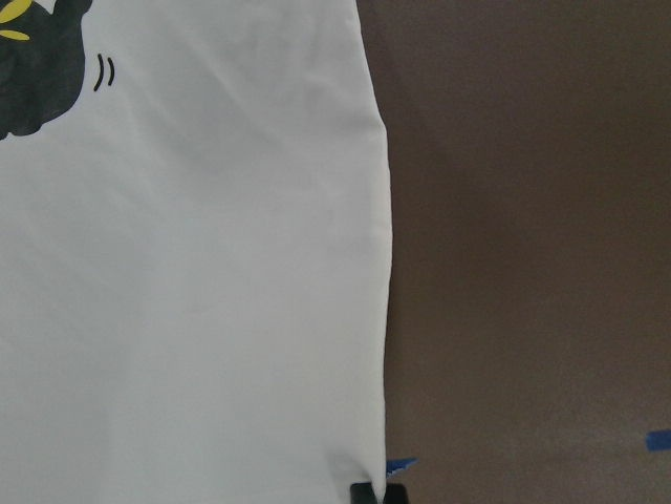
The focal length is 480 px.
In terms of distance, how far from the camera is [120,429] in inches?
11.71

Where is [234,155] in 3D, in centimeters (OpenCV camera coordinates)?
(-5.9, -5.4, 27.9)

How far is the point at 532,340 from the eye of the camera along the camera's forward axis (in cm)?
25.4

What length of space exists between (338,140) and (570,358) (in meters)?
0.17

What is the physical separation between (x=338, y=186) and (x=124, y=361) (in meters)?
0.17

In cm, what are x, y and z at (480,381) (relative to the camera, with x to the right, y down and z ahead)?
(7.8, 7.1, 26.1)

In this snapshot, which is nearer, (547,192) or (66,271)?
(547,192)

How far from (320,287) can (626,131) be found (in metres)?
0.17

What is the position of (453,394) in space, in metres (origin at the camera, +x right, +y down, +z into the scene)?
(0.064, 0.079, 0.265)

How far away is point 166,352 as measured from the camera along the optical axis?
28.9 centimetres

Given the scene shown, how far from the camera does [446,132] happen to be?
253 mm

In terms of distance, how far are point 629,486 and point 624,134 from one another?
17.6 cm

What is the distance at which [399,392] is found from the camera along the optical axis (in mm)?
271

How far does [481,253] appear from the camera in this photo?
10.04 inches

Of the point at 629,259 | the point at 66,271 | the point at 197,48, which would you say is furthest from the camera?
the point at 66,271

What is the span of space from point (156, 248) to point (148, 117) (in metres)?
0.08

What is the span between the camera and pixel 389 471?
27.4 centimetres

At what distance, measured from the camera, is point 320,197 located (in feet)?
0.87

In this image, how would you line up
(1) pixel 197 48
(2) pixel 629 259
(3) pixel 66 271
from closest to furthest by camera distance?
(2) pixel 629 259 < (1) pixel 197 48 < (3) pixel 66 271

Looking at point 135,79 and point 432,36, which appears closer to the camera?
point 432,36

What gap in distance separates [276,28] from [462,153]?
0.12 metres

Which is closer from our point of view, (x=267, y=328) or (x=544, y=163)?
(x=544, y=163)

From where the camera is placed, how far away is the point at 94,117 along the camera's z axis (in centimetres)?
29.5
